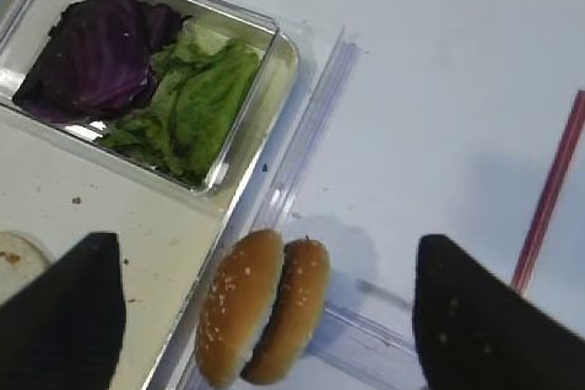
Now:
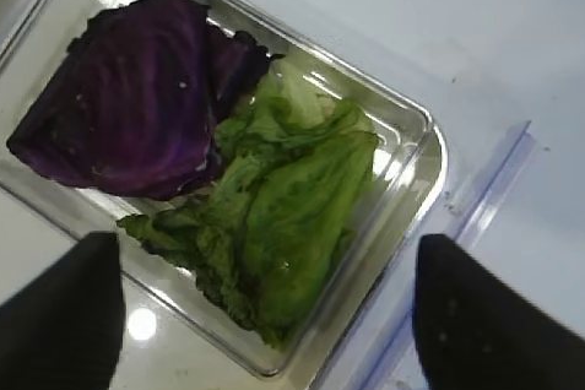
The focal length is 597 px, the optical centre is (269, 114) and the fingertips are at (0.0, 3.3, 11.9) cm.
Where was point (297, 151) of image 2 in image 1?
[205, 67]
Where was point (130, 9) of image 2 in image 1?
[88, 1]
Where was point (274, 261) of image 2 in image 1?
[198, 134]
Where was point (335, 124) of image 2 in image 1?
[228, 50]
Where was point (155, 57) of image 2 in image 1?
[106, 20]
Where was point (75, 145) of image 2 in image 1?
[60, 87]
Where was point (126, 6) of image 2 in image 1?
[86, 0]
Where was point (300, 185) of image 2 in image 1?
[208, 83]
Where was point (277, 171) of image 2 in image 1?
[192, 78]
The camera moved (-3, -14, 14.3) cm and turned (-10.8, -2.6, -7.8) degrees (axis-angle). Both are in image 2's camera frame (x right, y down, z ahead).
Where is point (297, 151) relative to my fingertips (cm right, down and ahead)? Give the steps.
Match in image 1: (205, 67)
Lens distortion: small
With the camera's turn undone = (205, 67) rotated by (10.8, 2.6, 7.8) degrees = (246, -55)
Disparity in y = -55 − 151 = -206 px
Pixels from centre = -55 − 114 = -169 px
Depth = (focal length × move down − pixels from centre × move ahead) / disparity = (597 × (-14) − (-169) × 14.3) / (-206) = (-8358 − (-2416.7)) / (-206) = -5941.3 / (-206) = 28.8 cm
Right of the camera = (x − centre x) × depth / focal length = (297 − 269) × 28.8 / 597 = 1.4 cm
Down from the camera = (y − centre y) × depth / focal length = (151 − 114) × 28.8 / 597 = 1.8 cm
Offset = (right, down, depth) − fingertips = (1.4, 1.8, 28.8) − (0.0, 3.3, 11.9) = (1.4, -1.5, 16.9) cm
Between the fingers? no
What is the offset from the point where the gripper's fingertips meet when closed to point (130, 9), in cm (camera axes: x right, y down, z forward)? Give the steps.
Match in image 1: (88, 1)
Lens distortion: small
With the camera's turn undone = (88, 1) rotated by (10.8, 2.6, 7.8) degrees = (133, -142)
Disparity in y = -142 − 9 = -151 px
Pixels from centre = -142 − 114 = -256 px
Depth = (focal length × move down − pixels from centre × move ahead) / disparity = (597 × (-14) − (-256) × 14.3) / (-151) = (-8358 − (-3660.8)) / (-151) = -4697.2 / (-151) = 31.1 cm
Right of the camera = (x − centre x) × depth / focal length = (130 − 269) × 31.1 / 597 = -7.2 cm
Down from the camera = (y − centre y) × depth / focal length = (9 − 114) × 31.1 / 597 = -5.5 cm
Offset = (right, down, depth) − fingertips = (-7.2, -5.5, 31.1) − (0.0, 3.3, 11.9) = (-7.2, -8.8, 19.2) cm
Between the fingers? no
